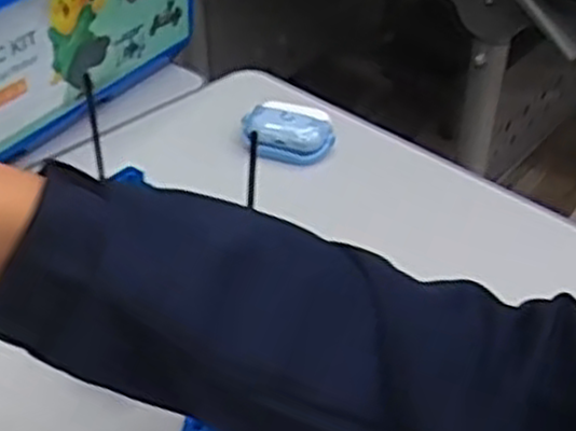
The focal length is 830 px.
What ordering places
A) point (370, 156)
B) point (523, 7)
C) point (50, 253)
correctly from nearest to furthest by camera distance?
point (50, 253) → point (370, 156) → point (523, 7)

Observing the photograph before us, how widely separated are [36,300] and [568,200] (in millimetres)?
1682

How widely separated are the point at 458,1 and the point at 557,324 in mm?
860

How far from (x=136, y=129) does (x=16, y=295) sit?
0.396 metres

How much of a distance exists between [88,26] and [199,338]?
400 millimetres

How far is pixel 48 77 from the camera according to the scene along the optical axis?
2.007 feet

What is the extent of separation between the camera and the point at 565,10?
0.987 metres

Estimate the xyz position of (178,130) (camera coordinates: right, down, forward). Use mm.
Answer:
(-85, -65, 668)

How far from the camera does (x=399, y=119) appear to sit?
1966 mm

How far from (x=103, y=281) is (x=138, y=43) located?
0.440 metres

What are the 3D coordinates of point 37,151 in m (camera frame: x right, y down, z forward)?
(-0.180, -0.045, 0.622)

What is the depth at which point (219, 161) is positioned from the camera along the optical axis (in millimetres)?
662

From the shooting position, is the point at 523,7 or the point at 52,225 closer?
the point at 52,225

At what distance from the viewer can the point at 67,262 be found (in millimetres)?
279

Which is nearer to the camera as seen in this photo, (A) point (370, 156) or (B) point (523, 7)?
(A) point (370, 156)

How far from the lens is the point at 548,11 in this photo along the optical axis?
3.257 feet

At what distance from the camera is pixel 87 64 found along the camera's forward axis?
644 millimetres

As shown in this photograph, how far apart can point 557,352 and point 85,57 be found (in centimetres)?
43.8

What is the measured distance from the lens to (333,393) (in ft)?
0.987

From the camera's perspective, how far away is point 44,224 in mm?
279

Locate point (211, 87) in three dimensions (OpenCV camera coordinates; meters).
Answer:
(-0.062, -0.105, 0.709)

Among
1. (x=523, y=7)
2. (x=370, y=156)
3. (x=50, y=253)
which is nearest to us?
(x=50, y=253)
